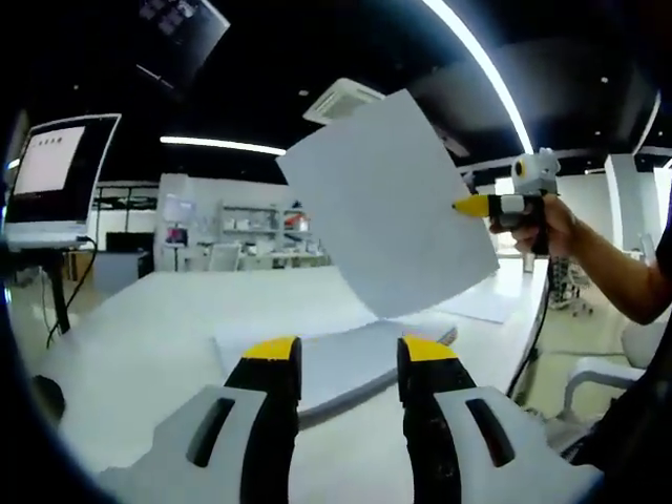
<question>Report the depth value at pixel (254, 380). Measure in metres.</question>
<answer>The camera is 0.064 m from pixel (254, 380).</answer>
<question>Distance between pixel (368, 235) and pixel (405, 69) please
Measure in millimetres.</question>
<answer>My estimate is 2558 mm.</answer>
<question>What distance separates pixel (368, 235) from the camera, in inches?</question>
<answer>Its depth is about 11.7 in.</answer>
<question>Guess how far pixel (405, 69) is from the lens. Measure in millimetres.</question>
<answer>Approximately 1836 mm.</answer>
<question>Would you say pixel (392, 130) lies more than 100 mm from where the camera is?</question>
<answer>yes</answer>
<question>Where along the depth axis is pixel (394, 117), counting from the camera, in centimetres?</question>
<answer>That's 24.6 cm.</answer>
